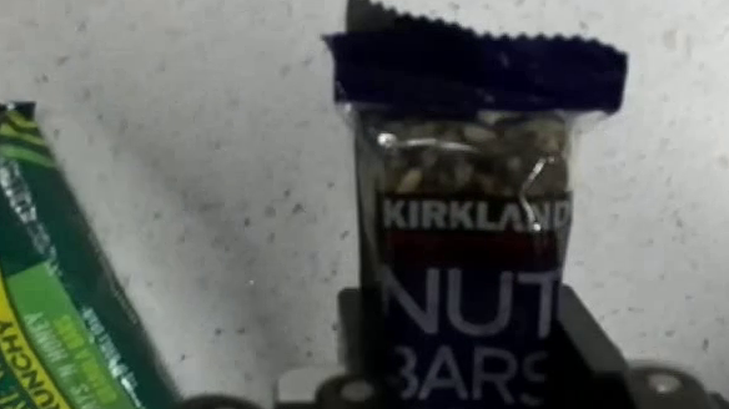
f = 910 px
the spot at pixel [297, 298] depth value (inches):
9.2
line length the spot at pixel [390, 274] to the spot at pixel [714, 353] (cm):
12.5
